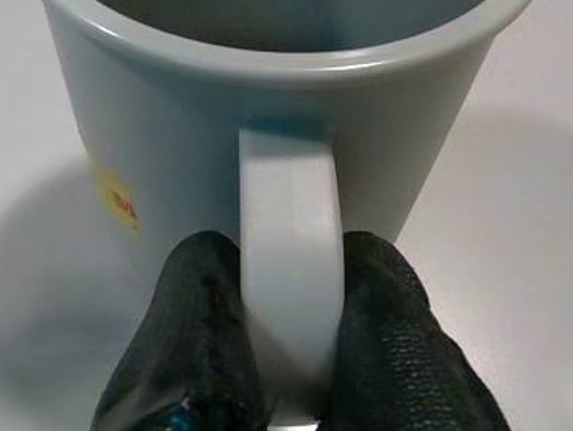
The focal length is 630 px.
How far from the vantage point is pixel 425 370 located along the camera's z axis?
64 mm

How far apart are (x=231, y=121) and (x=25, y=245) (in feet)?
0.393

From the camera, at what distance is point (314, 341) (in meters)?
0.074

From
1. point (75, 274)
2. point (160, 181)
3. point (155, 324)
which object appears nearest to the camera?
point (155, 324)

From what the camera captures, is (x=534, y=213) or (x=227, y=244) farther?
(x=534, y=213)

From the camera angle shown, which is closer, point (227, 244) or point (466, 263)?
point (227, 244)

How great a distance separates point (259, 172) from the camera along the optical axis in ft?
0.257

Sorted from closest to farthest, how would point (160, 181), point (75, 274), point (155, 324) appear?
point (155, 324), point (160, 181), point (75, 274)

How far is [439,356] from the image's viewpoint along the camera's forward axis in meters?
0.066

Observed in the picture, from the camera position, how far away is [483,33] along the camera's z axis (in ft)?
0.271

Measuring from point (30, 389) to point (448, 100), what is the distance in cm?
12.3

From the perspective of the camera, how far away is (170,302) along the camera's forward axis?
7.1 cm

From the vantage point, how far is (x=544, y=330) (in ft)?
0.593

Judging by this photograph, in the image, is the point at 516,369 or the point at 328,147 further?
the point at 516,369

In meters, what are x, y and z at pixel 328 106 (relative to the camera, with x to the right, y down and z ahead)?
(0.005, -0.013, 0.079)

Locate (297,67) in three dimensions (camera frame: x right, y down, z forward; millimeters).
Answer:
(1, -17, 74)

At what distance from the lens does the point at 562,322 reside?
0.183m

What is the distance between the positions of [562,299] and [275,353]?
13.8 centimetres

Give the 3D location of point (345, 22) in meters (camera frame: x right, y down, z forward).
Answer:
(0.015, -0.048, 0.159)

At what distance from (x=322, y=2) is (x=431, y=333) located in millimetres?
109

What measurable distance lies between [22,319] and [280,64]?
12.3 centimetres

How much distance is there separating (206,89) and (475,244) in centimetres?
13.7

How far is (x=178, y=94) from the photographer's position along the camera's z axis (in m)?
0.078
